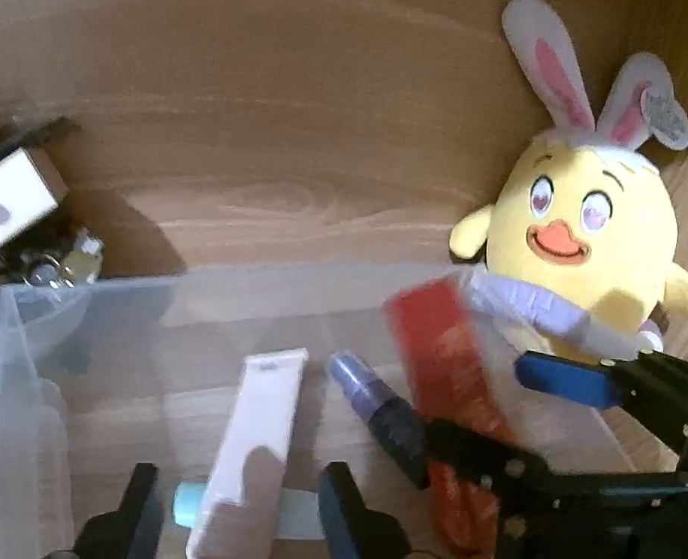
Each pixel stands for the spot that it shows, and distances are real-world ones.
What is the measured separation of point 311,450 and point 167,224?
0.17m

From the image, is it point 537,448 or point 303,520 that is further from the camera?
point 537,448

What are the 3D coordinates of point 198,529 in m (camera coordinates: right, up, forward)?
(-0.054, -0.097, 0.154)

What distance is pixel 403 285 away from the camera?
0.26 metres

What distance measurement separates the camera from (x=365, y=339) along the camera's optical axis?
27.2 cm

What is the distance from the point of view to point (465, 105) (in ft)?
1.08

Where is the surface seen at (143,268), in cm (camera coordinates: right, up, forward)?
(-13.7, 1.0, 29.9)

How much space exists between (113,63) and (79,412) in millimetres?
197

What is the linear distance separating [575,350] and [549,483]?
179 millimetres

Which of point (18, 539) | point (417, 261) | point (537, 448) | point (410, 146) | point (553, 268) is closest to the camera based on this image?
point (18, 539)

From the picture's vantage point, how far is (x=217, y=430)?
21.9 cm

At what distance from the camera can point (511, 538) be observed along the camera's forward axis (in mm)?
111

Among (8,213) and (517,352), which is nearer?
(8,213)

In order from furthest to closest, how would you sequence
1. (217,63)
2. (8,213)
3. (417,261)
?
(417,261)
(217,63)
(8,213)

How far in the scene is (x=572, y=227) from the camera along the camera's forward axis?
11.29 inches

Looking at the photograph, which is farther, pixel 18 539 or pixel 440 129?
pixel 440 129

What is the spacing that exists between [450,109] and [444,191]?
2.78 inches

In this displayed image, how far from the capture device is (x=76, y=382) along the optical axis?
0.654ft

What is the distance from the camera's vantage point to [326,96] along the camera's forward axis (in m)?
0.29

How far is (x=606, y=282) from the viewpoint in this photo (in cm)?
27.3

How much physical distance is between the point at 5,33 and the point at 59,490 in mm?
245

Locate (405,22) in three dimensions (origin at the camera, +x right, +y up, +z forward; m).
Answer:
(0.050, 0.173, 0.275)

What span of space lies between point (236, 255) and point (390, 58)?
18.0 cm
